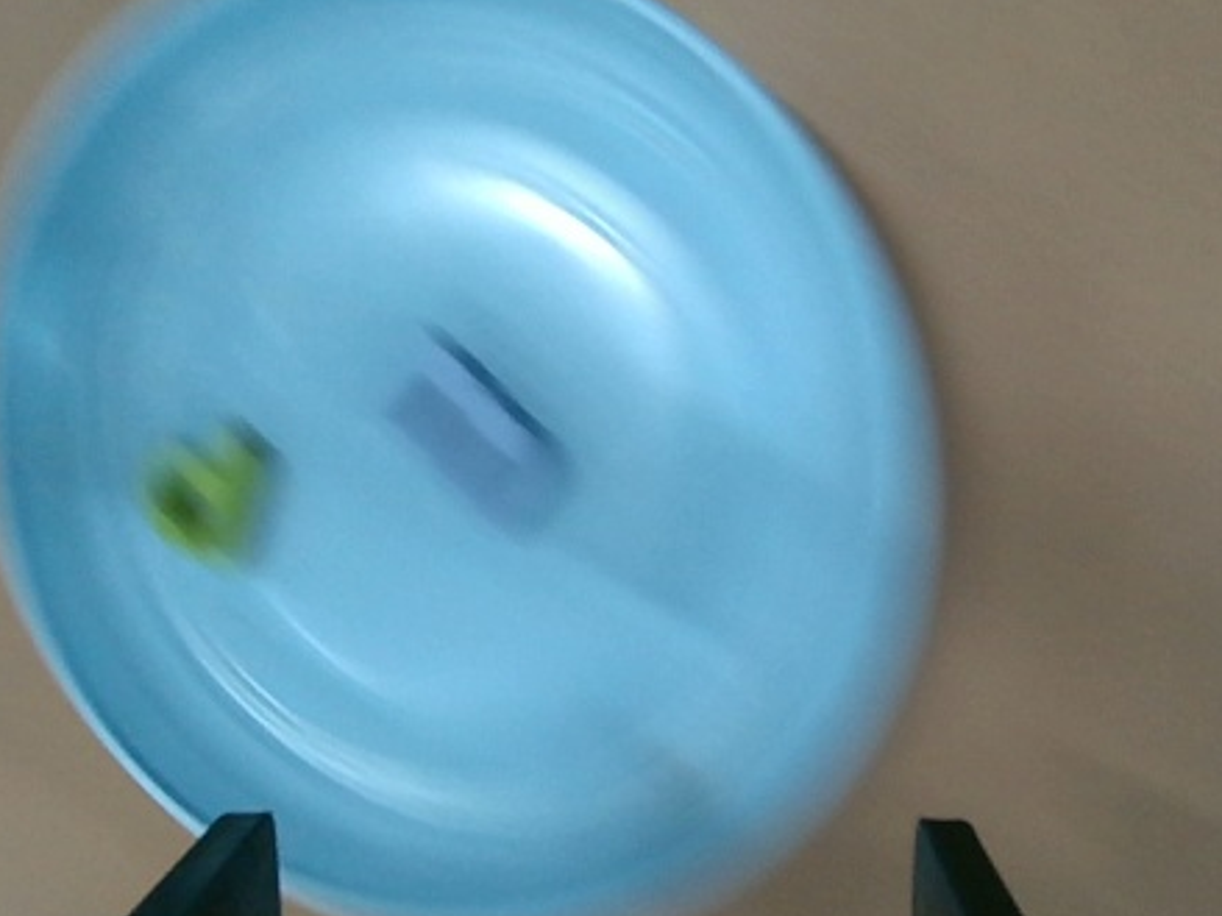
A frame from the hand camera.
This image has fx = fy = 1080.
Operator: Does the width of the blue plate at pixel (460, 466) exceed 0.5 m?
Robot: no
Operator: In this picture, how far from the camera is the blue plate at pixel (460, 466)?
Robot: 0.228 m
